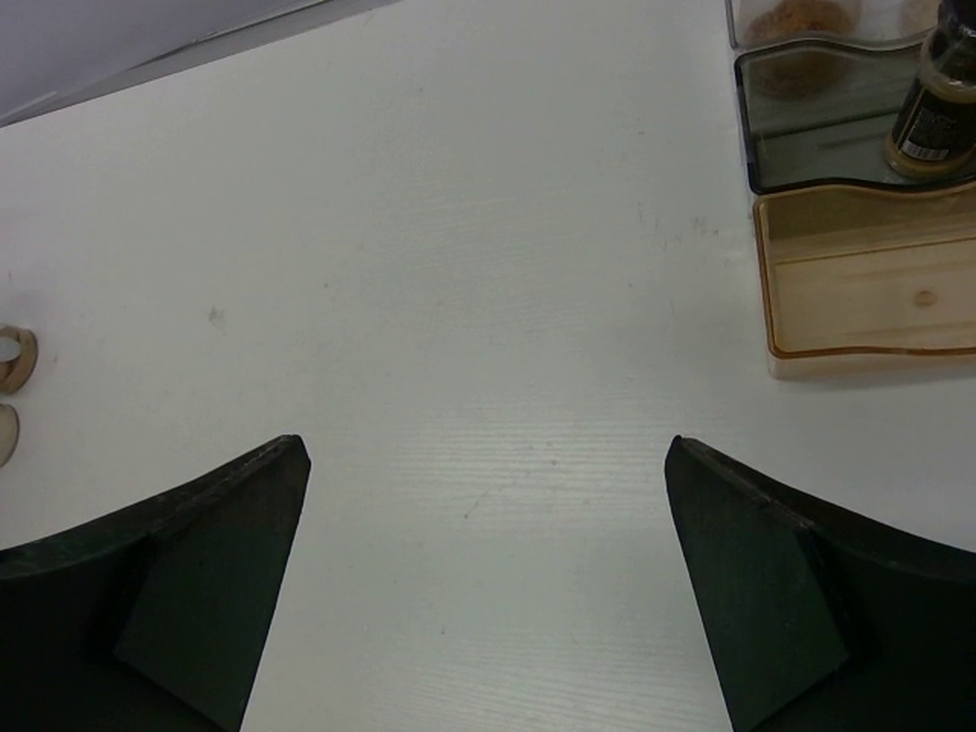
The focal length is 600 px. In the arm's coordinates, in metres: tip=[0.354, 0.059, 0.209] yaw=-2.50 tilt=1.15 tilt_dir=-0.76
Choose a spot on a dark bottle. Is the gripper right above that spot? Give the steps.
Dark bottle: at (931, 99)
Going straight down, the gripper lands at: (622, 490)
Error right in the picture ≈ 0.157 m
Error up in the picture ≈ 0.160 m
Picture right, in the arm's axes = (cos(yaw), sin(yaw)) = (cos(-2.50), sin(-2.50)) = (-0.801, -0.598)
Picture up, in the arm's axes = (-sin(yaw), cos(yaw)) = (0.598, -0.801)
Move = error right × picture right + error up × picture up = 0.157 × (-0.801, -0.598) + 0.160 × (0.598, -0.801) = (-0.030, -0.222) m
Target = tip + move = (0.354, 0.059) + (-0.030, -0.222) = (0.324, -0.163) m
Distance to move = √((-0.030)² + (-0.222)²) = 0.224 m
Lined up (within 0.02 m)? 0.224 ≥ 0.02, so no
